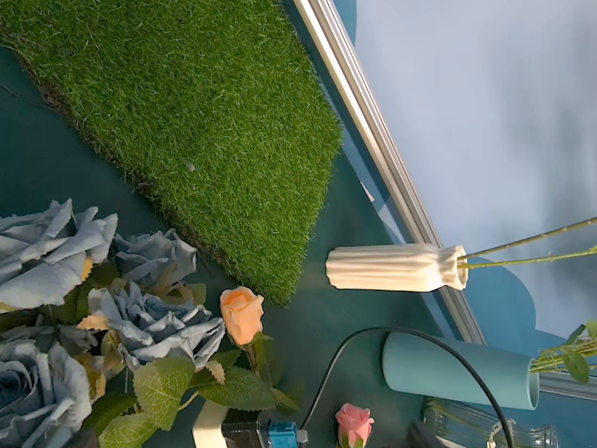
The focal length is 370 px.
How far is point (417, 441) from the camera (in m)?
0.088
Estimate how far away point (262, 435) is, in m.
0.233
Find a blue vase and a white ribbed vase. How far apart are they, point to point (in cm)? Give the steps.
Blue vase: pixel (422, 370), depth ≈ 59.3 cm
White ribbed vase: pixel (419, 266), depth ≈ 45.3 cm
Offset across the image ≈ 18.4 cm
Depth offset = 59.3 - 45.3 = 14.0 cm
Distance = √(offset across the image² + depth offset²) = √(18.4² + 14.0²) = 23.1 cm
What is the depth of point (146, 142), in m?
0.342
